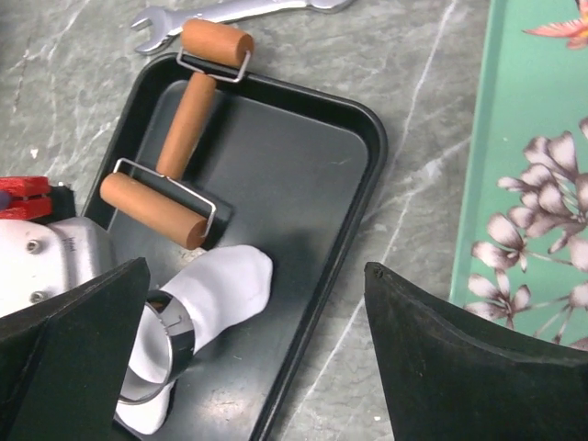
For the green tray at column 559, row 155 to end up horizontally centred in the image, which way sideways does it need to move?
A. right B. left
B
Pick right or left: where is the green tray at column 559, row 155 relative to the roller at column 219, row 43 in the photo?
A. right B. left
A
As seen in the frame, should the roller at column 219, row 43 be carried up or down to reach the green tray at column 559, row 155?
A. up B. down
B
